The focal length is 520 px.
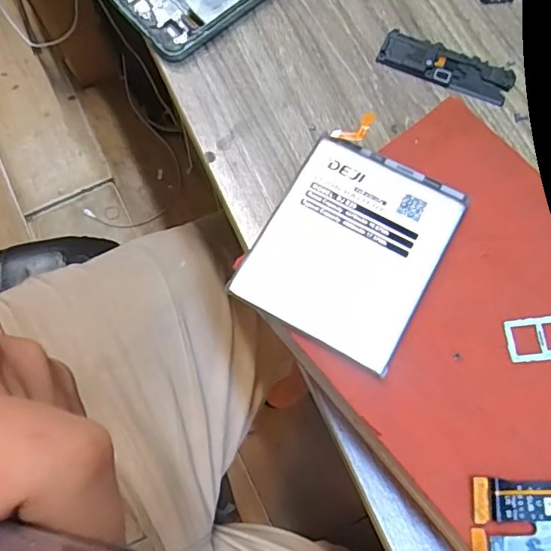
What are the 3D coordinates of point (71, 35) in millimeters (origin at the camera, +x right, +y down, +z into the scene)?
(-374, -441, 965)

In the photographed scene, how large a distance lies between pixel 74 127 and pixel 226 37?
0.932 metres

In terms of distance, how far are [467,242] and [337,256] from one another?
0.161 feet

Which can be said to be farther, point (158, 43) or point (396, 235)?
point (158, 43)

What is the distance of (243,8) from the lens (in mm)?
268

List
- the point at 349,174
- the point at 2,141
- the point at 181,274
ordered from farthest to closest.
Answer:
the point at 2,141 → the point at 181,274 → the point at 349,174

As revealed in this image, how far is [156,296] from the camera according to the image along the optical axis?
1.292 feet

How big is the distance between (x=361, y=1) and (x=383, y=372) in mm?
201

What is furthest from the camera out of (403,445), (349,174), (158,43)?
(158,43)

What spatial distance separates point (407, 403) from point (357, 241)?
0.059 m

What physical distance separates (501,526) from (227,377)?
276 millimetres

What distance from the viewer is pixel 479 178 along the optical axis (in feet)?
0.668

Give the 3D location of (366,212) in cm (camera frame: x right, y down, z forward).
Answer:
(3.3, -2.3, 19.2)

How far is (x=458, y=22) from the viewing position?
0.884 feet

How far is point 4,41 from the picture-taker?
1.104 metres

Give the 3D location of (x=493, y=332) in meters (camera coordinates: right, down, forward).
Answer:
(0.076, 0.020, 0.184)

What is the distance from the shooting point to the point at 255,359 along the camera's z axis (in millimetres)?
423

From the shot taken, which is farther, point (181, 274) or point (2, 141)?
point (2, 141)

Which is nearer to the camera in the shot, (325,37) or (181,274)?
(325,37)

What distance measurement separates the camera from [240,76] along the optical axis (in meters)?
0.260

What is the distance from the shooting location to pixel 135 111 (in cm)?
106.4

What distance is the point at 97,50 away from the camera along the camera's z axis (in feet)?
3.275

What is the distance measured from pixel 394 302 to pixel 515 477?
68 millimetres
